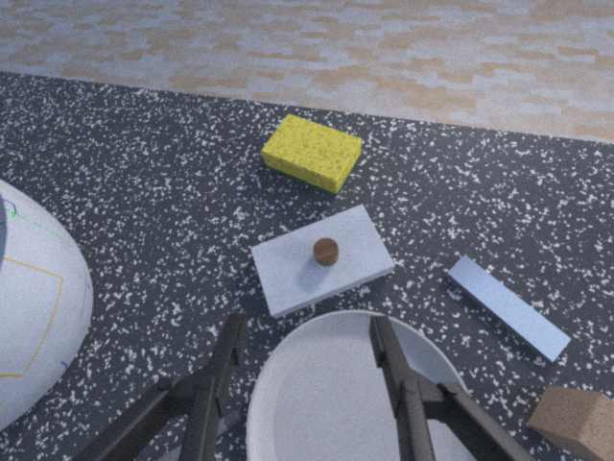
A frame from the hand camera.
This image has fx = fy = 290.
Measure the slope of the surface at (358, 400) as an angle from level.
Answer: 0 degrees
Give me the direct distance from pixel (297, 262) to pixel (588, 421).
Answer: 22.8 cm
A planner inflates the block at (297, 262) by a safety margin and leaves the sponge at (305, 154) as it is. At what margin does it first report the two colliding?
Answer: 3.1 cm
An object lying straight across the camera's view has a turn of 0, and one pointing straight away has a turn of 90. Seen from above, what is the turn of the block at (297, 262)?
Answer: 20 degrees
